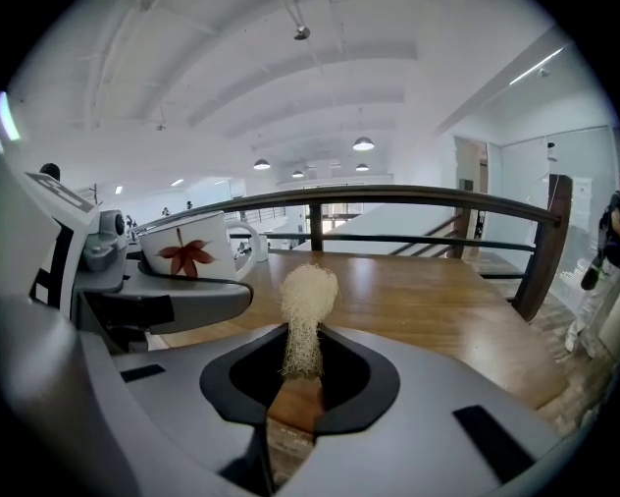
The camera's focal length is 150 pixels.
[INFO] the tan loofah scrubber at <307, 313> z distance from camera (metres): 0.099
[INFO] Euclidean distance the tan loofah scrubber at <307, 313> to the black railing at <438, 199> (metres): 0.760
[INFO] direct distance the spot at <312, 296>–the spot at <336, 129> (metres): 5.463
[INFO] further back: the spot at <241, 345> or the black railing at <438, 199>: black railing at <438, 199>
